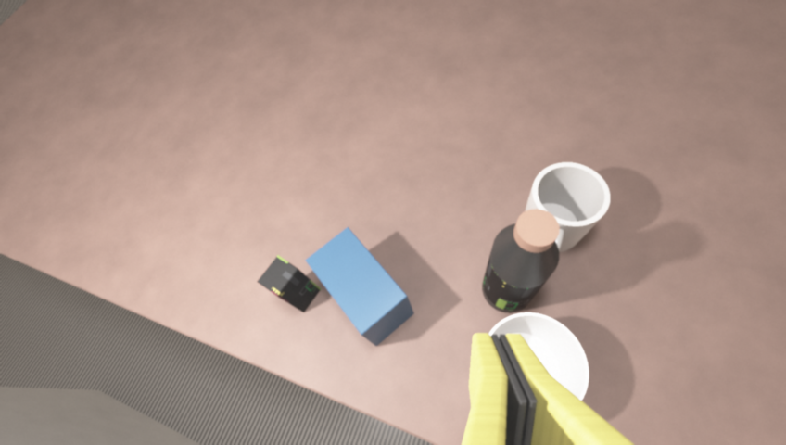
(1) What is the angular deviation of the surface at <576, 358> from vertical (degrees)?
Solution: ~2 deg
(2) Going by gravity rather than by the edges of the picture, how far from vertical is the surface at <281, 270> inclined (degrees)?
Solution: ~90 deg
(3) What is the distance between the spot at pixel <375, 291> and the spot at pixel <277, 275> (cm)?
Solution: ~10 cm
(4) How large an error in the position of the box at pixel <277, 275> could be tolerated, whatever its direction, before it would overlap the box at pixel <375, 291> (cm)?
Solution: ~1 cm
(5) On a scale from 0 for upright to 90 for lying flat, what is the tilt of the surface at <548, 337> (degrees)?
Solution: ~12 deg
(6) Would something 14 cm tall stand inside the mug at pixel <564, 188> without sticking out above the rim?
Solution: no
